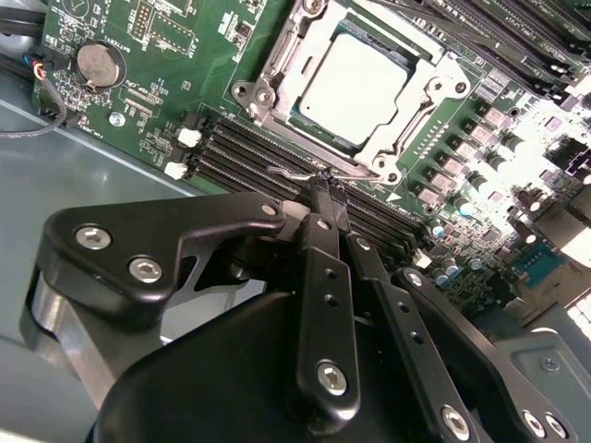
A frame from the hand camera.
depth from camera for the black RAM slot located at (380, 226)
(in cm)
22.1 cm
